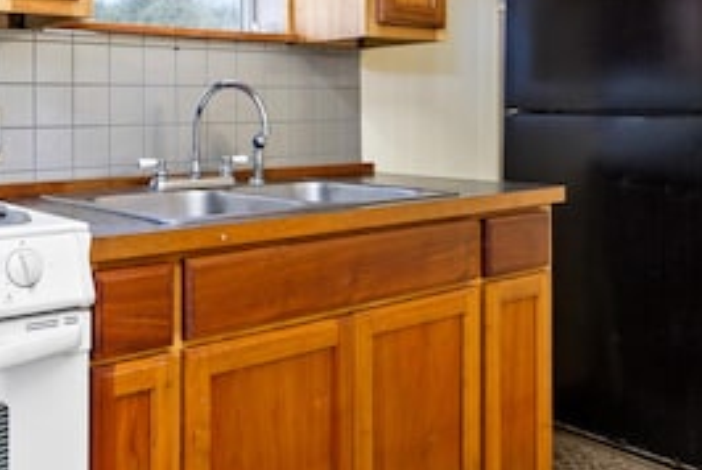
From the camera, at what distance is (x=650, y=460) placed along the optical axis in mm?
3058

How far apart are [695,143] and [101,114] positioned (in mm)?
1824

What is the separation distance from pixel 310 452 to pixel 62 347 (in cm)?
66

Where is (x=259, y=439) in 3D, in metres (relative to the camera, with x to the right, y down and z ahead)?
(-0.18, 0.39, 1.71)

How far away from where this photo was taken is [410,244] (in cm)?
197

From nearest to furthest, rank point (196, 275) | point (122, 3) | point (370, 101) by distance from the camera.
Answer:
point (196, 275) → point (122, 3) → point (370, 101)

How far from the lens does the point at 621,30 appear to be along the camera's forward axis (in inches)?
116

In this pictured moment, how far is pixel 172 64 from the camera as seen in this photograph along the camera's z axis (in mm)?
2210

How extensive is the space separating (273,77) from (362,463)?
1127 millimetres

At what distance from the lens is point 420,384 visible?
6.72ft

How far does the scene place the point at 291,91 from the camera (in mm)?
2544

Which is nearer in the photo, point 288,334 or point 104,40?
point 288,334

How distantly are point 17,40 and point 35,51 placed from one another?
54mm

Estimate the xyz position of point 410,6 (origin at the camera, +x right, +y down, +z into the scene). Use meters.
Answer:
(0.17, -0.66, 2.45)

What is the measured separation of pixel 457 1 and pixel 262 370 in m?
1.89

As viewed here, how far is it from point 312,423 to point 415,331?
35 cm

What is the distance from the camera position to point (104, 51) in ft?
6.72

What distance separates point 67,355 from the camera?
135 centimetres

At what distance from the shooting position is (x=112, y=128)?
6.85 ft

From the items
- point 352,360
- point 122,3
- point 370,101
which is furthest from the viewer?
point 370,101

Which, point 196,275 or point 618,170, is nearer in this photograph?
point 196,275

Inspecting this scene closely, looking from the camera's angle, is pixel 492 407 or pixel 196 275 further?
pixel 492 407

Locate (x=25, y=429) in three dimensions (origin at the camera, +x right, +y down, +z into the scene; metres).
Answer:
(-0.51, 0.31, 1.32)
